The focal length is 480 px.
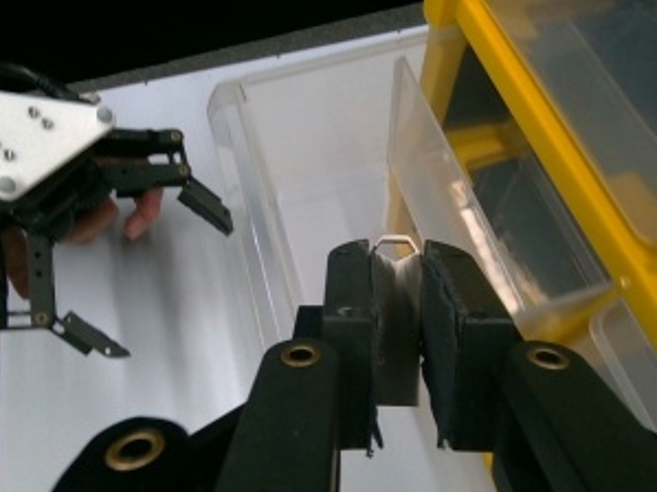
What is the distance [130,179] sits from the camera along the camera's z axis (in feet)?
0.94

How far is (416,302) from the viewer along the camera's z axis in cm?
9.1

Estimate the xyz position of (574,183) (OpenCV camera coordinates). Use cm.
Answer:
(7.4, -1.9, 14.0)

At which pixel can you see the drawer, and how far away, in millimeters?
[324, 146], 230 millimeters

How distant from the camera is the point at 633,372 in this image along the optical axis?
0.13 m

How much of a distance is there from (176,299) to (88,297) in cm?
6.5

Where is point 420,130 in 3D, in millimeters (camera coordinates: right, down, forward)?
(37, -47, 191)

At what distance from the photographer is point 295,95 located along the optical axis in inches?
7.67

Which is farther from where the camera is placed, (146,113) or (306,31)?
(306,31)

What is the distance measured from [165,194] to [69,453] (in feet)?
0.64

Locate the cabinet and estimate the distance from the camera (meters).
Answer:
(589, 231), 0.138 meters

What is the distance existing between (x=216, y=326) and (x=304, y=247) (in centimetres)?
8.7

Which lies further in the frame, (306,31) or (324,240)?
(306,31)

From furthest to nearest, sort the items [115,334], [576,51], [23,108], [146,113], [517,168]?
[146,113] > [115,334] > [517,168] > [23,108] > [576,51]

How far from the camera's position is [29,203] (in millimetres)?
249

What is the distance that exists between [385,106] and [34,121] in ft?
0.52

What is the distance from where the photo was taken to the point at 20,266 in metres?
0.27

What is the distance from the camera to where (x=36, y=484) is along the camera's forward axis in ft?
1.00

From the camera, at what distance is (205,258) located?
0.37 metres
